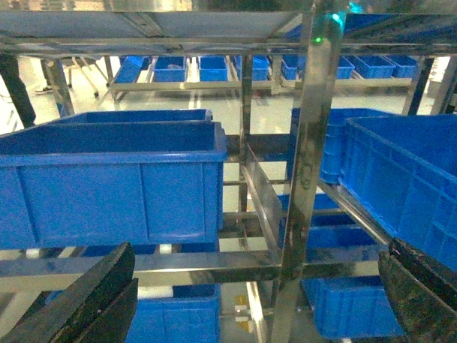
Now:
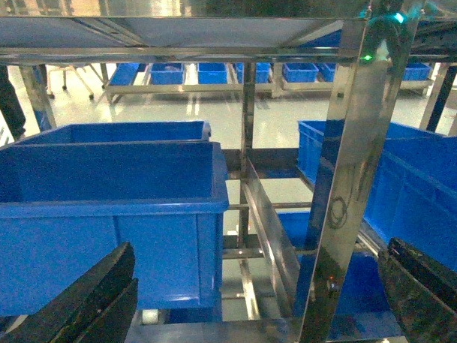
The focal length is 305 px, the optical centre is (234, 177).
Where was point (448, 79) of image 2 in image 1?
[424, 70]
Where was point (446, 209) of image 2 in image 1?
[397, 163]
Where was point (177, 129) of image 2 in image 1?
[182, 115]
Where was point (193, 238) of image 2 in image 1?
[199, 183]
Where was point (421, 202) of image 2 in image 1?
[382, 161]
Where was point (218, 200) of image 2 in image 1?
[219, 151]
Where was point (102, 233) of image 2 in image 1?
[129, 179]
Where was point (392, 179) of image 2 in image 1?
[362, 146]
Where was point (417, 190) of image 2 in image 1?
[379, 152]
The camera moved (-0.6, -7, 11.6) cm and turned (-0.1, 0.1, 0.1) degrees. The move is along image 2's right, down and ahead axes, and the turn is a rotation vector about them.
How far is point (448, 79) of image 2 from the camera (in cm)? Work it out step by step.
Match in image 1: (424, 70)
Lens distortion: small
Without the rotation = (424, 70) rotated by (0.1, -0.1, -0.1) degrees = (423, 69)
Shift in x = 423 − 448 = -25 px
Pixels from centre = 423 − 234 = 189 px
Depth = (focal length × move right − pixels from centre × move ahead) / shift = (305 × (-0.6) − 189 × 11.6) / (-25) = (-183 − 2192.4) / (-25) = -2375.4 / (-25) = 95.0 cm
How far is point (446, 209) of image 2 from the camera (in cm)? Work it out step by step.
Match in image 1: (397, 163)
Lens distortion: small
Without the rotation = (397, 163) rotated by (0.1, -0.1, -0.1) degrees = (396, 162)
Shift in x = 396 − 446 = -50 px
Pixels from centre = 396 − 234 = 162 px
Depth = (focal length × move right − pixels from centre × move ahead) / shift = (305 × (-0.6) − 162 × 11.6) / (-50) = (-183 − 1879.2) / (-50) = -2062.2 / (-50) = 41.2 cm
